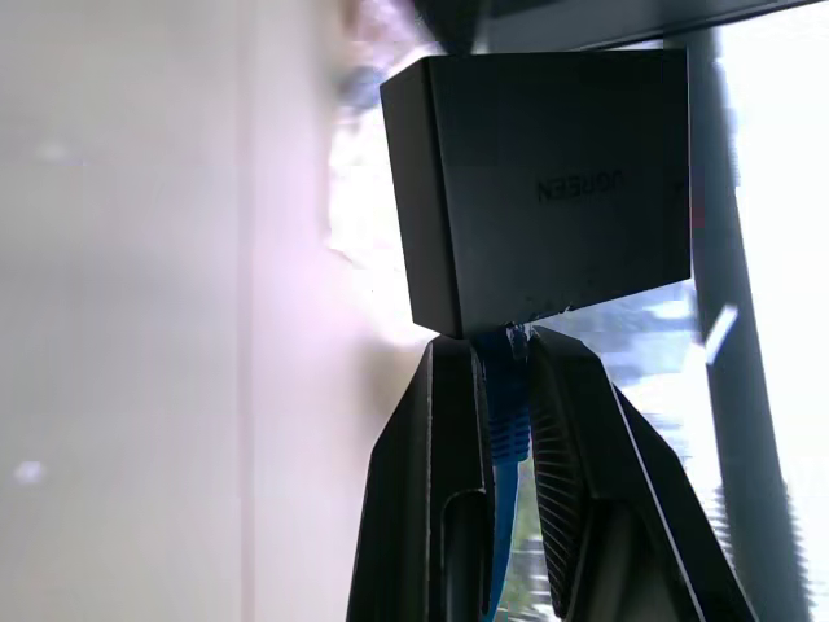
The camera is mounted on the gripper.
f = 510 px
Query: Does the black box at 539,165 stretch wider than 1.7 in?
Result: Yes
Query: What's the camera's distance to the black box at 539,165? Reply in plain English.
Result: Along the camera's viewing axis, the black box at 539,165 is 0.091 m out.
